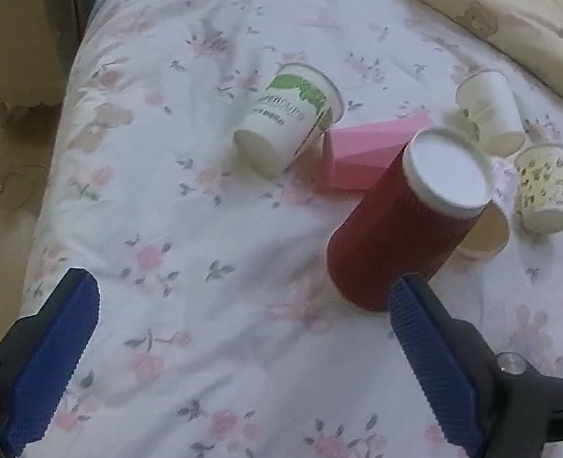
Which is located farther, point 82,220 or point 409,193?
point 82,220

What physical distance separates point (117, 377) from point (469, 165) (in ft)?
0.806

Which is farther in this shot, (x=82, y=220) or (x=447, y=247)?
(x=82, y=220)

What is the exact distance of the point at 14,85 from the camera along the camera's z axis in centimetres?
78.9

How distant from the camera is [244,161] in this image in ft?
1.175

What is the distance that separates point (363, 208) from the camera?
0.889 ft

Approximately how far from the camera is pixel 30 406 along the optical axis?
0.226 ft

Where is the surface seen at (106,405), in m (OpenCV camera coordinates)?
(-0.100, 0.110, 0.222)

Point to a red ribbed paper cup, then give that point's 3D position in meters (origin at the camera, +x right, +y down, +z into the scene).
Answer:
(398, 235), at (0.070, 0.005, 0.245)

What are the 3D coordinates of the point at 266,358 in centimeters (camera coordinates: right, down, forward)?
(-0.9, 8.7, 27.3)

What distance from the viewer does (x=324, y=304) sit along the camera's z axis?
0.303m

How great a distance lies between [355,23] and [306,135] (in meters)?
0.281

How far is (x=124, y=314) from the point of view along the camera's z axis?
0.856ft

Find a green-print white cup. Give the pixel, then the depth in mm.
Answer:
(285, 122), 323 mm

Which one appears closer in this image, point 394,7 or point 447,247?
point 447,247

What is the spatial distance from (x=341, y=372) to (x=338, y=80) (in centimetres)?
31.3

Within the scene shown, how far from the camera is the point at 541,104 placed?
1.507ft

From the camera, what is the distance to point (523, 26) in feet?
1.569

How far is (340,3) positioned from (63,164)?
1.440 ft
